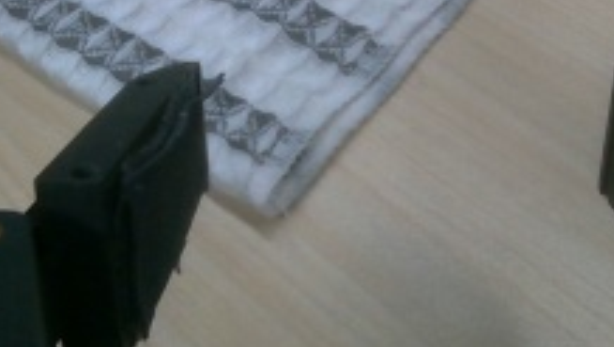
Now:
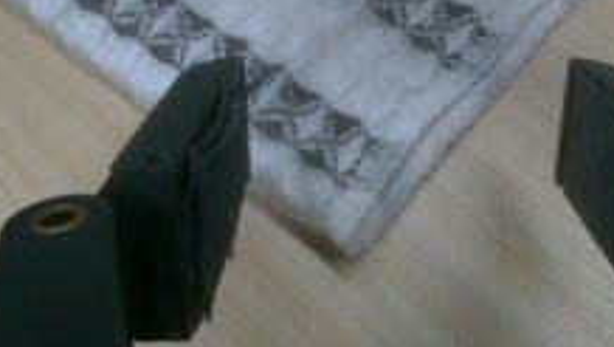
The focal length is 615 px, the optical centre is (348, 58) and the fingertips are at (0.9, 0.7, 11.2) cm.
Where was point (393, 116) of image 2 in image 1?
[301, 111]
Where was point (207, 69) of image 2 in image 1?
[157, 76]
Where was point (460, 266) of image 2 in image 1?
[365, 226]
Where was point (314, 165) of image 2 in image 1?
[238, 149]
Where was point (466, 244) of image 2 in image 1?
[370, 208]
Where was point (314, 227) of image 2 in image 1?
[238, 196]
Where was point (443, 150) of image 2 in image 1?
[345, 137]
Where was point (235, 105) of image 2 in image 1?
[182, 113]
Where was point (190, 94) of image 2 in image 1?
[134, 103]
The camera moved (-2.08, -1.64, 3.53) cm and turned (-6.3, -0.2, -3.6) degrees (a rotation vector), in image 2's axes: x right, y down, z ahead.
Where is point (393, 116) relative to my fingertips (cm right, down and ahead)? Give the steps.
Same point in image 1: (301, 111)
Lens distortion: small
Without the rotation = (301, 111) rotated by (6.3, 0.2, 3.6) degrees = (302, 40)
Parallax in x = 302 - 393 = -91 px
Pixels from centre = 302 - 348 = -46 px
Depth = (focal length × move right - pixels from centre × move ahead) / parallax = (615 × (-2.08) - (-46) × 3.53) / (-91) = (-1279.2 - (-162.38)) / (-91) = -1116.82 / (-91) = 12.3 cm
Right of the camera = (x - centre x) × depth / focal length = (393 - 348) × 12.3 / 615 = 0.9 cm
Down from the camera = (y - centre y) × depth / focal length = (116 - 58) × 12.3 / 615 = 1.2 cm
From the fingertips = (right, down, depth) - fingertips = (0.9, 1.2, 12.3) - (0.9, 0.7, 11.2) = (0.0, 0.5, 1.1) cm
Between the fingers? maybe
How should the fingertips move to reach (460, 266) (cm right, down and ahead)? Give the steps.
Same point in image 1: (365, 226)
Lens distortion: small
Without the rotation = (365, 226) rotated by (6.3, 0.2, 3.6) degrees = (358, 156)
Parallax in y = 156 - 266 = -110 px
Pixels from centre = 156 - 58 = 98 px
Depth = (focal length × move down - pixels from centre × move ahead) / parallax = (615 × (-1.64) - 98 × 3.53) / (-110) = (-1008.6 - 345.94) / (-110) = -1354.54 / (-110) = 12.3 cm
Right of the camera = (x - centre x) × depth / focal length = (460 - 348) × 12.3 / 615 = 2.2 cm
Down from the camera = (y - centre y) × depth / focal length = (266 - 58) × 12.3 / 615 = 4.2 cm
From the fingertips = (right, down, depth) - fingertips = (2.2, 4.2, 12.3) - (0.9, 0.7, 11.2) = (1.3, 3.5, 1.1) cm
Between the fingers? no
